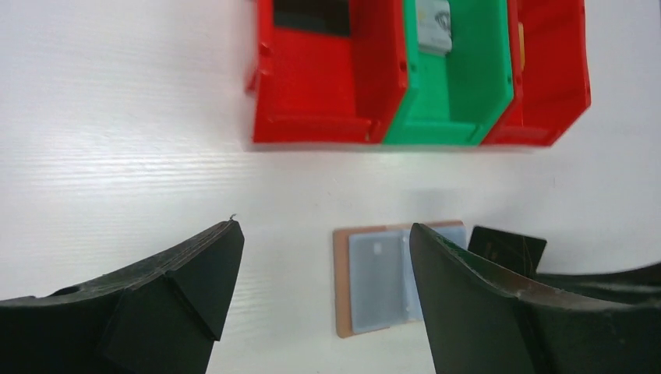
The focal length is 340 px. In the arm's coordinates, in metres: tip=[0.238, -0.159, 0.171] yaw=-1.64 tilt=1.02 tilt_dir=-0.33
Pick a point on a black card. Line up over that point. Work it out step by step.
Black card: at (507, 248)
Where the gripper would land: (260, 222)
Error right in the image ≈ 0.170 m
Error up in the image ≈ -0.019 m
Image right, in the arm's axes = (cos(yaw), sin(yaw)) = (cos(-1.64), sin(-1.64)) = (-0.069, -0.998)
Image up, in the arm's axes = (-sin(yaw), cos(yaw)) = (0.998, -0.069)
Move = error right × image right + error up × image up = 0.170 × (-0.069, -0.998) + (-0.019) × (0.998, -0.069) = (-0.031, -0.168) m
New position = tip + move = (0.238, -0.159) + (-0.031, -0.168) = (0.207, -0.327) m
Length of the move = √((-0.031)² + (-0.168)²) = 0.171 m
Lined up before the move (within 0.02 m)? 0.171 ≥ 0.02, so no
